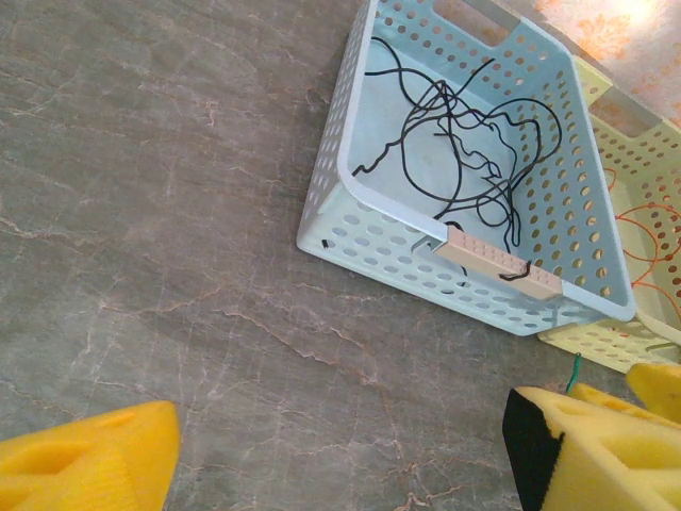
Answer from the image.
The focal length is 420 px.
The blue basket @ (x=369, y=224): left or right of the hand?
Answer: right
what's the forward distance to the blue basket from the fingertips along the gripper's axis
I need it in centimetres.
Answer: approx. 13.9 centimetres
